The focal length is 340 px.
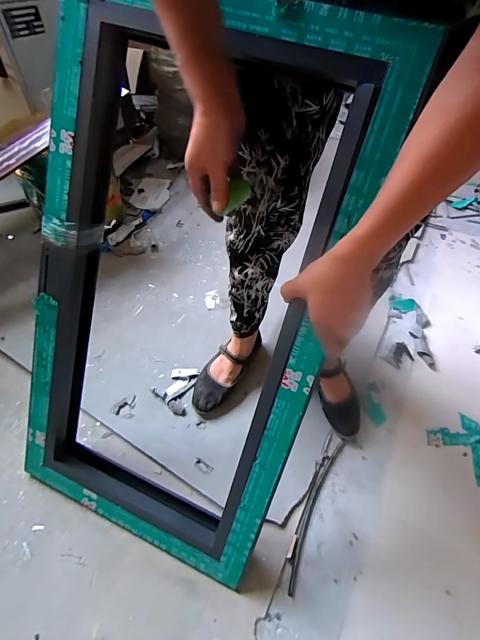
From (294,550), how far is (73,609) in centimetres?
38.9

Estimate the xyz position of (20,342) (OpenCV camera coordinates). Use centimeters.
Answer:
(-57.6, 4.8, 98.2)

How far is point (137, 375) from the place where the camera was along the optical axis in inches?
36.56

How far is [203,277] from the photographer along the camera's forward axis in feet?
3.74

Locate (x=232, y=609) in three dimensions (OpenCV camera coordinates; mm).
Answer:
(-6, 495, 664)

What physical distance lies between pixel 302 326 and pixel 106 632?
612 millimetres

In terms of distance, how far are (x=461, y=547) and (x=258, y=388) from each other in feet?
1.73

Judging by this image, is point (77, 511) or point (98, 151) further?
point (77, 511)

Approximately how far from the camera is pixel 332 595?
67.7cm

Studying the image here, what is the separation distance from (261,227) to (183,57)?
0.967 feet

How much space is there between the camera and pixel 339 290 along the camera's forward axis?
37.2 centimetres

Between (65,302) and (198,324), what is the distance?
1.525 feet

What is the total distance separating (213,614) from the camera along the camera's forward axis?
662 mm

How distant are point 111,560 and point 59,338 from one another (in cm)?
41.7

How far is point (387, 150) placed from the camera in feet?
1.13

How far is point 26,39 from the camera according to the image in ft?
3.40

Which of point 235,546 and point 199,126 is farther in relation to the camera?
point 235,546

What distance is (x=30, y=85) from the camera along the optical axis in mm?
1102

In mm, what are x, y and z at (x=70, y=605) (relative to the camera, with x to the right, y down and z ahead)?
(-278, 473, 673)

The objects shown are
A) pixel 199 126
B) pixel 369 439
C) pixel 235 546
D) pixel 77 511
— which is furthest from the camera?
pixel 369 439

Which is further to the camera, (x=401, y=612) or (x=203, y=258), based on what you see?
(x=203, y=258)

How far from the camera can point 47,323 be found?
62.3 centimetres

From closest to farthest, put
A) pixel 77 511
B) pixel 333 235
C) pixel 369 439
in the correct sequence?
pixel 333 235
pixel 77 511
pixel 369 439
